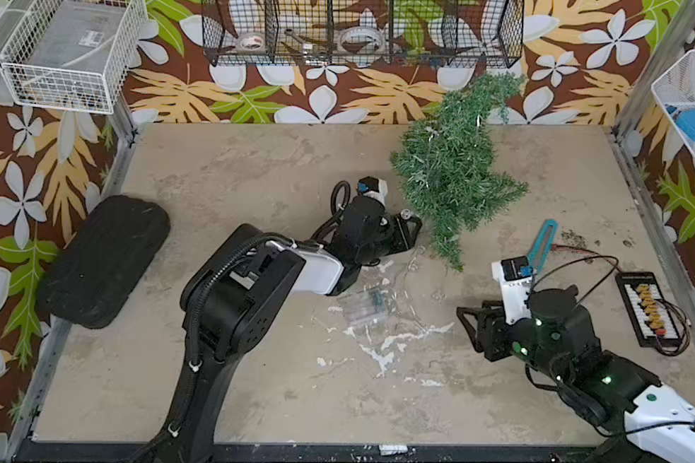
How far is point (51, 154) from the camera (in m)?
0.96
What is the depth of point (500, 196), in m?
0.90
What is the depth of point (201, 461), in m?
0.66
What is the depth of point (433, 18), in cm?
100.7
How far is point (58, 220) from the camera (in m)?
0.99
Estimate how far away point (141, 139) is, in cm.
121.6
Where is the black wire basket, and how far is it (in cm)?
(271, 6), 98.1 cm
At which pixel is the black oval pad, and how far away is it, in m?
(94, 273), 0.918 m
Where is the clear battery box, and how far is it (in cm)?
(374, 306), 94.3 cm
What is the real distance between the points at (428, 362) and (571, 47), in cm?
71.3
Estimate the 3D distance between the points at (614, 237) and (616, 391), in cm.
52.9
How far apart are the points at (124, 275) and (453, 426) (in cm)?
62.0
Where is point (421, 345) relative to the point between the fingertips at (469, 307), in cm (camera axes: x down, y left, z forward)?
8.2, 7.0, 6.3
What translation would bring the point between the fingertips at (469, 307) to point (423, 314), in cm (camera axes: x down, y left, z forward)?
3.8, 6.1, 10.4
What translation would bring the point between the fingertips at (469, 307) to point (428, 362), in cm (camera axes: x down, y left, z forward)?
10.6, 5.9, 4.7
